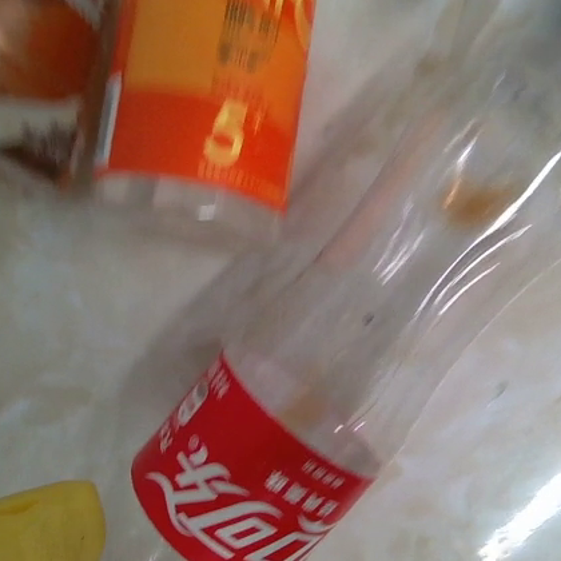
Query: how wide the red-label bottle at pixel 301,449 is? [centimetres] Just the number.
Result: 5.6
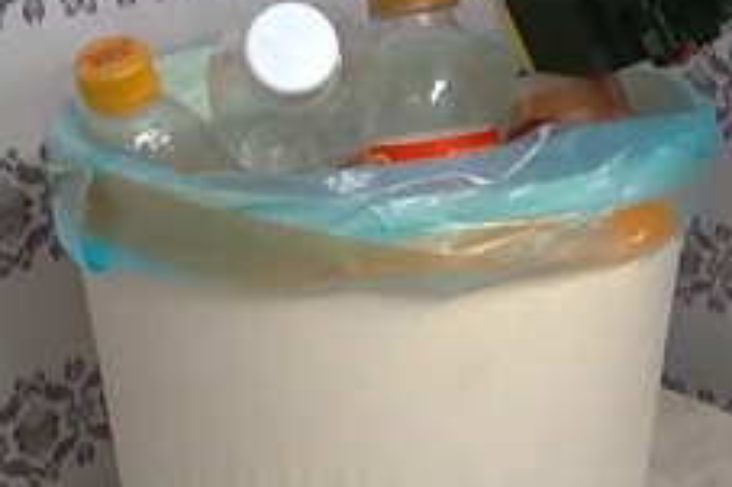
Query: how wide the white cap at pixel 291,49 is? [centimetres] Just the number.
Result: 3.3
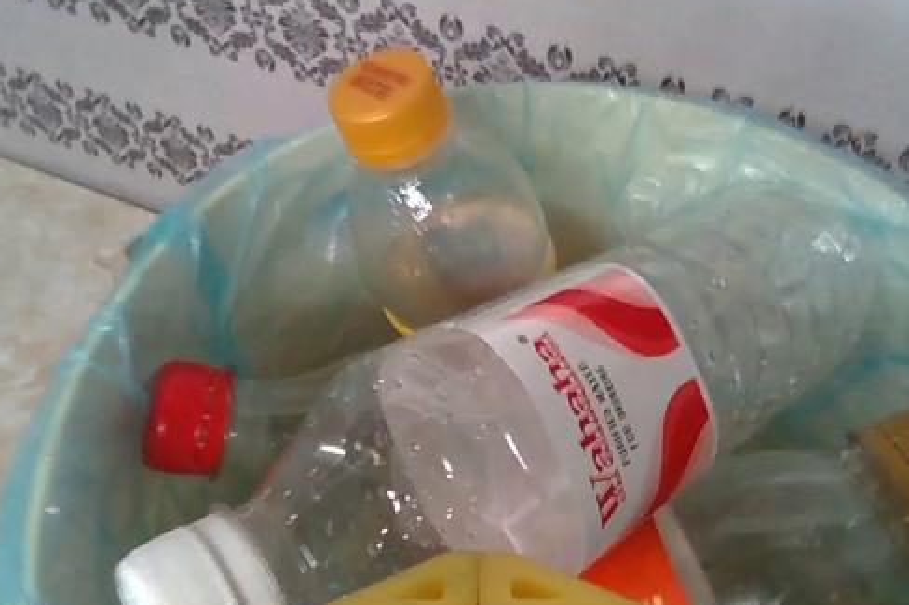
Query: how wide the red cap at pixel 187,416 is? [centimetres] Just the number.
Result: 1.9
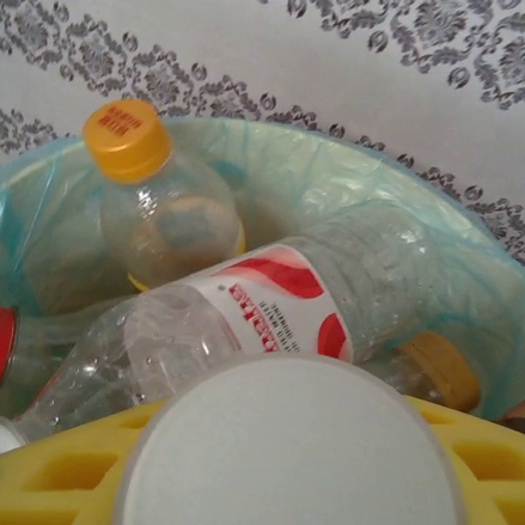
Query: how wide the orange cap at pixel 126,140 is? [centimetres] Just the number.
Result: 2.9
